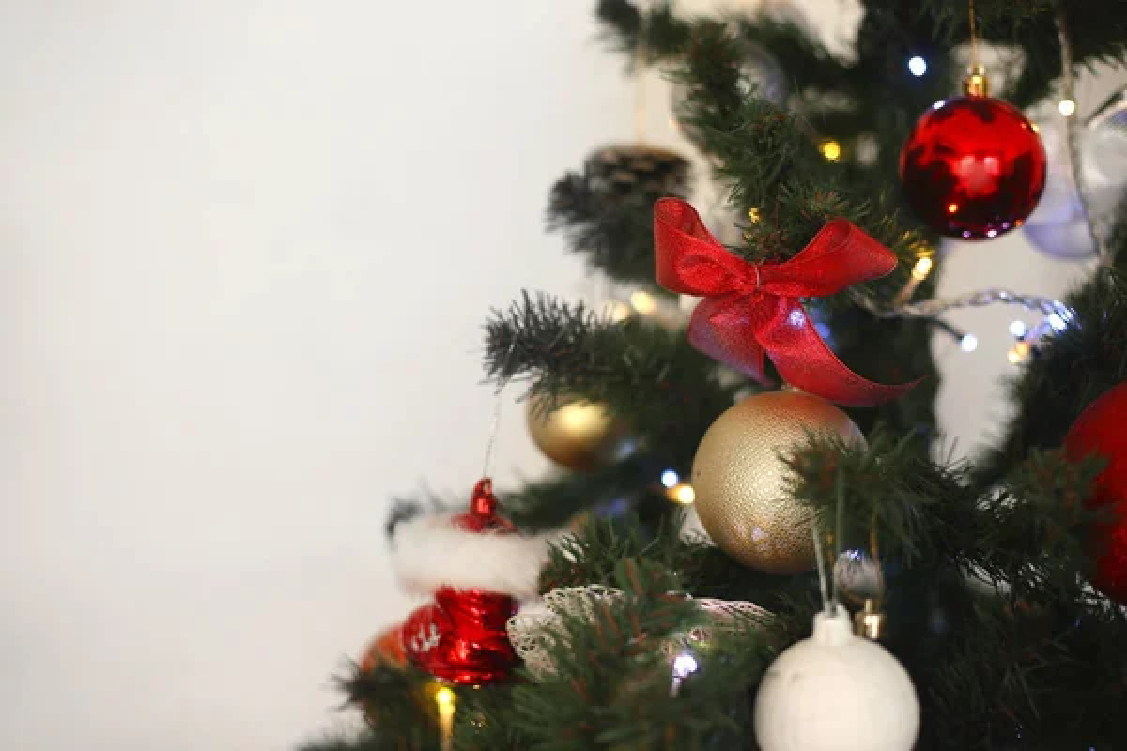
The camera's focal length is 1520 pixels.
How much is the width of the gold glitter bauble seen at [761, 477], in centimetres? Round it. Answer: 7
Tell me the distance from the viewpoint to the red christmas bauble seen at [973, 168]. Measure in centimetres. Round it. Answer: 63
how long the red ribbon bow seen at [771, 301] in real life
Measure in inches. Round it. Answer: 5
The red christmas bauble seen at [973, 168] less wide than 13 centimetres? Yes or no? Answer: Yes.
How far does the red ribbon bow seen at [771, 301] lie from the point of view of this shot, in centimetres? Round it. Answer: 60
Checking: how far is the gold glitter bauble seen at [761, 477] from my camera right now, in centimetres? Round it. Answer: 59
